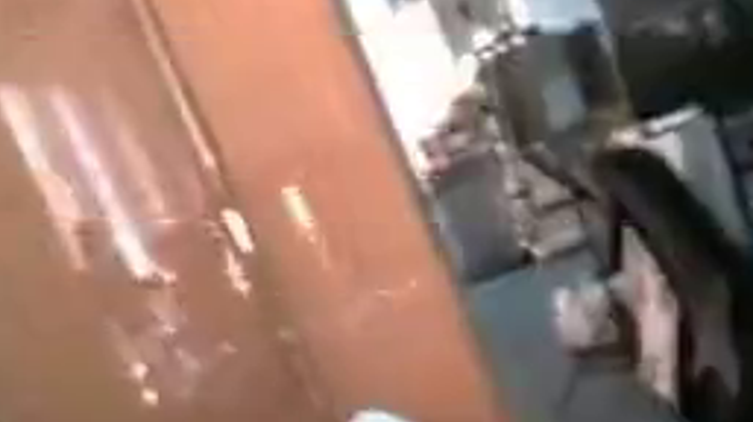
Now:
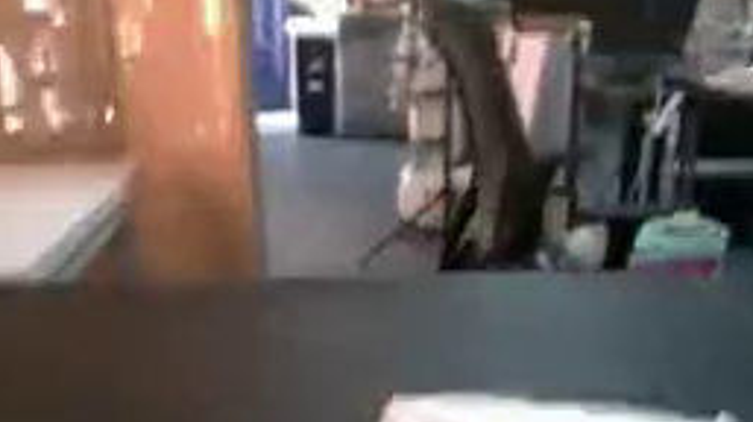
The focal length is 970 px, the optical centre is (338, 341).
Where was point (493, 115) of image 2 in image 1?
[699, 251]
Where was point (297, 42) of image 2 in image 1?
hidden
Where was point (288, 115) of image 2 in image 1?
hidden
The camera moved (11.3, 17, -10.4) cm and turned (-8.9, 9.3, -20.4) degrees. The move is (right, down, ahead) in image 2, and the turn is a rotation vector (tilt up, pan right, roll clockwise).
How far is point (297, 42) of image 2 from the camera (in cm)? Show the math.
Same point in image 1: hidden, so can't triangulate
Estimated depth ≈ 661.1 cm
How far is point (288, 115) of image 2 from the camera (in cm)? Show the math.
Same point in image 1: hidden, so can't triangulate
Estimated depth ≈ 679.0 cm
